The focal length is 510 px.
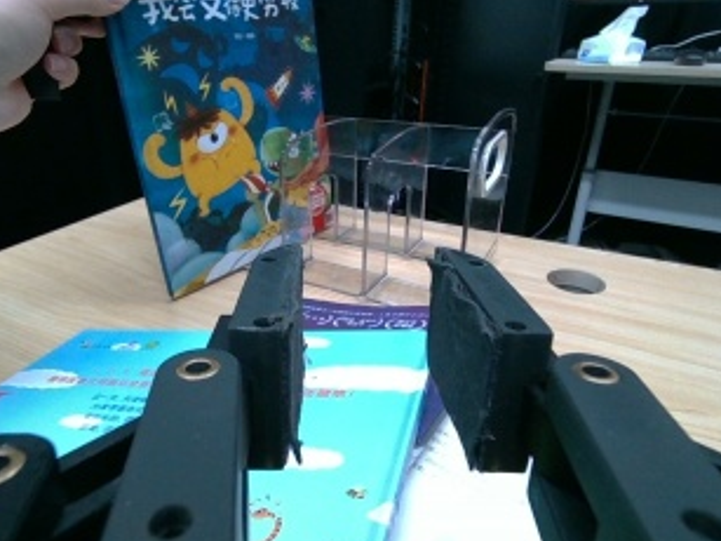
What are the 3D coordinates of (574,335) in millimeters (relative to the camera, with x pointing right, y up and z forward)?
(162, -49, 400)

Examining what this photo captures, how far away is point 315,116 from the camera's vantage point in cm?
53.2

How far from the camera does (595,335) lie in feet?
1.315

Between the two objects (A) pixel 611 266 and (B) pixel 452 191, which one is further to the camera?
(B) pixel 452 191

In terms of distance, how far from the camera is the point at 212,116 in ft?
1.399

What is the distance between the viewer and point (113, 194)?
1.339 meters

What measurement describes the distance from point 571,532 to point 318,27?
1.719 meters

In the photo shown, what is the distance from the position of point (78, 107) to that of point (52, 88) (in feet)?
3.460

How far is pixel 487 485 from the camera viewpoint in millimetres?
223

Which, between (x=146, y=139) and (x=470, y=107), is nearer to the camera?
(x=146, y=139)

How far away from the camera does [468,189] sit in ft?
1.205

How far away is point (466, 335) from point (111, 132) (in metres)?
1.437

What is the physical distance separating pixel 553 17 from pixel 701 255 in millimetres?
1107

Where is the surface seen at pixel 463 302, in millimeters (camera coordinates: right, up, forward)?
(17, -5, 89)

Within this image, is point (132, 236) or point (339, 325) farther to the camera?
point (132, 236)

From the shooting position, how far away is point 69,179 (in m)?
1.223

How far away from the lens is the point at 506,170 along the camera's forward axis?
0.456 meters

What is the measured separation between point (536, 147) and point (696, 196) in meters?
0.533

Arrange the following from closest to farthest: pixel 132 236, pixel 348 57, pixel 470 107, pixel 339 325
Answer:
1. pixel 339 325
2. pixel 132 236
3. pixel 348 57
4. pixel 470 107

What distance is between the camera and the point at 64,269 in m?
0.487

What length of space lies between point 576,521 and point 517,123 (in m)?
1.735

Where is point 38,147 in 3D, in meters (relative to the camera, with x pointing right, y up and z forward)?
(-0.754, 0.289, 1.140)

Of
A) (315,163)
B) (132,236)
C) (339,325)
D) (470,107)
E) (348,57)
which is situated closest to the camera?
(339,325)
